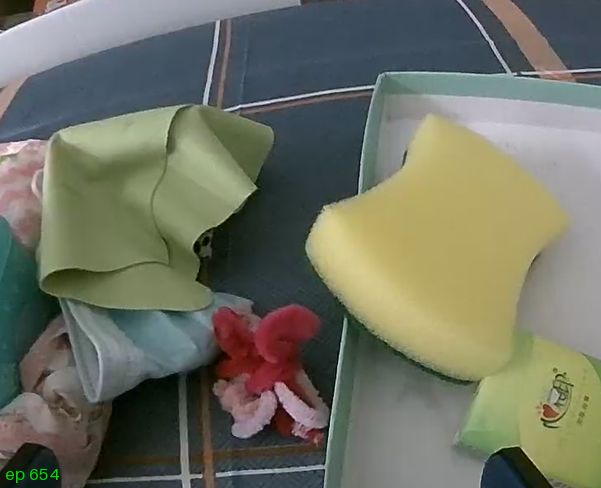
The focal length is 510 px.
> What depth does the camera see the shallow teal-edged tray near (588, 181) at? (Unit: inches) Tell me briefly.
Close to 9.1 inches.
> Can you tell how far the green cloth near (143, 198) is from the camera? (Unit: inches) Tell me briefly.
8.1 inches from the camera.
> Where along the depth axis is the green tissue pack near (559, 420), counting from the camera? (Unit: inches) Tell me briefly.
Estimated at 5.7 inches.
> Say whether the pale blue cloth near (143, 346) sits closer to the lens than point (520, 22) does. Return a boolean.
True
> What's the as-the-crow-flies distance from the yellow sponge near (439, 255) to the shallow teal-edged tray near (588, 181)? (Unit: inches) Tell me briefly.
approx 5.1 inches
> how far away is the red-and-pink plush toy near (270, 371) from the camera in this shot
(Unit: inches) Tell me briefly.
6.7 inches or so.
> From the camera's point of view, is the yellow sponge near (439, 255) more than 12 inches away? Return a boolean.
False
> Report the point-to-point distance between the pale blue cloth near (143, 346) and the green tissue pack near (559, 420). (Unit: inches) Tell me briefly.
5.7 inches
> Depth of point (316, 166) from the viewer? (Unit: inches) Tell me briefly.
10.5 inches.
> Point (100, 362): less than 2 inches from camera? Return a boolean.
False
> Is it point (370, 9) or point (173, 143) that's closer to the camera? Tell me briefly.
Going with point (173, 143).
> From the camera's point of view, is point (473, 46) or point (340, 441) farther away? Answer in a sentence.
It would be point (473, 46).
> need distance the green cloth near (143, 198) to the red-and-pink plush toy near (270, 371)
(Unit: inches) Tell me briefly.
Close to 3.6 inches.
